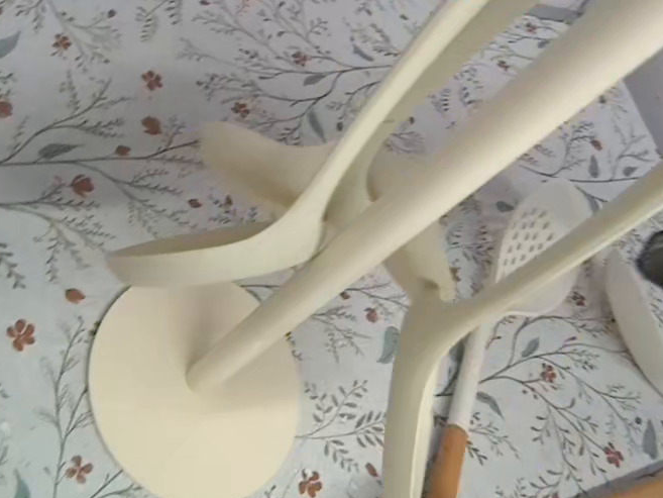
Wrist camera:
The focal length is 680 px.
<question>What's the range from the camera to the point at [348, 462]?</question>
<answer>Roughly 17.8 in from the viewpoint.</answer>
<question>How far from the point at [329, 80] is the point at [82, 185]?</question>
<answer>Estimated: 9.6 in.</answer>
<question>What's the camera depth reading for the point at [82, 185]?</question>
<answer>Around 17.1 in.</answer>
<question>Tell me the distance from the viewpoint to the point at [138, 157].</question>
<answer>Somewhere near 18.3 in.</answer>
